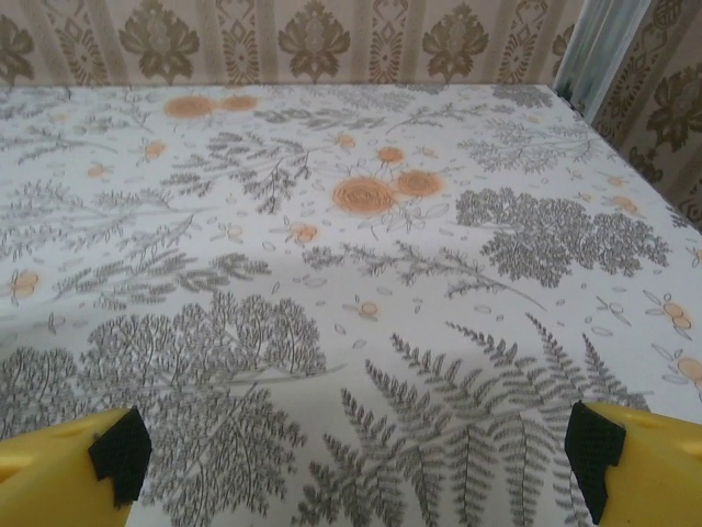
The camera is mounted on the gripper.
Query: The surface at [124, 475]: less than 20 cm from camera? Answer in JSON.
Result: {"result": true}
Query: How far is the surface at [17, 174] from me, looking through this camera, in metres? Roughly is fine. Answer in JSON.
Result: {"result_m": 0.28}
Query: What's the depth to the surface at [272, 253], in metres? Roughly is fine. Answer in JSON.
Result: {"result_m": 0.24}
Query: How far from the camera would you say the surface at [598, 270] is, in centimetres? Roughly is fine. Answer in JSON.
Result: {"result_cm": 25}
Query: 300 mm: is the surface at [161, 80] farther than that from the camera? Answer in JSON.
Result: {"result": true}
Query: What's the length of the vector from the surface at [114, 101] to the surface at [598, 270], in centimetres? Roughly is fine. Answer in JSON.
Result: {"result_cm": 38}
